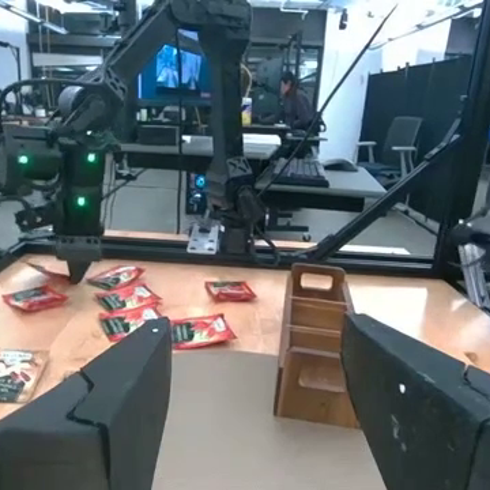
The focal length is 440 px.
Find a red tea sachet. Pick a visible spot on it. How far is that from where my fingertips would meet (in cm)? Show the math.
Where the fingertips would meet: at (253, 326), depth ≈ 11.0 cm
Red tea sachet: at (37, 298), depth ≈ 58.4 cm
Forward = object depth - fingertip depth = 58.4 - 11.0 = 47.4 cm
Right of the fingertips ≈ -24.2 cm
Down from the fingertips ≈ 4.7 cm
Total distance = sqrt(forward^2 + right^2 + down^2) = sqrt(47.4^2 + (-24.2)^2 + 4.7^2) = 53.4 cm
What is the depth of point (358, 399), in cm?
9.4
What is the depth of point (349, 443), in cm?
36.5
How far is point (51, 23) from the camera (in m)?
4.356
